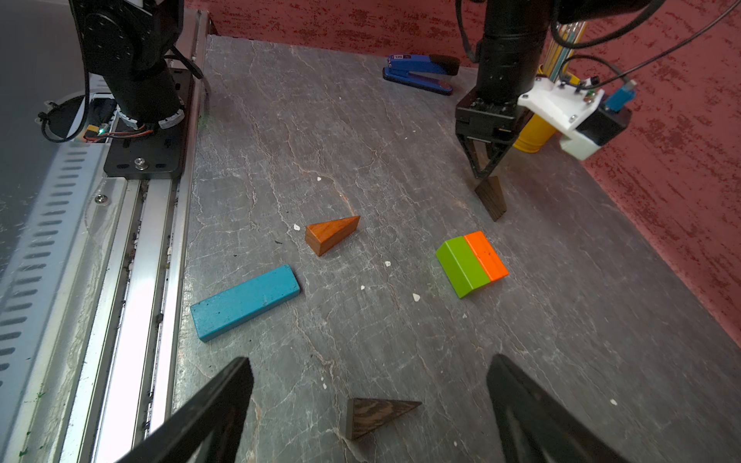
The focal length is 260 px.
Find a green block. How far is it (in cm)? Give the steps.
Position in the image: (467, 275)
Edges: (446, 273), (476, 257)
Size in the image = sqrt((476 - 446)^2 + (273 - 257)^2) = 34 px
Real size ≈ 3.9 cm
Depth = focal length * real size / size in the image = 260 * 3.9 / 34 = 29.8 cm
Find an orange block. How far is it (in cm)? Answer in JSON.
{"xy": [484, 253], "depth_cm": 31.7}
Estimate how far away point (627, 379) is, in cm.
30.6
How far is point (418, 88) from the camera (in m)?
0.55
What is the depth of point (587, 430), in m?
0.07
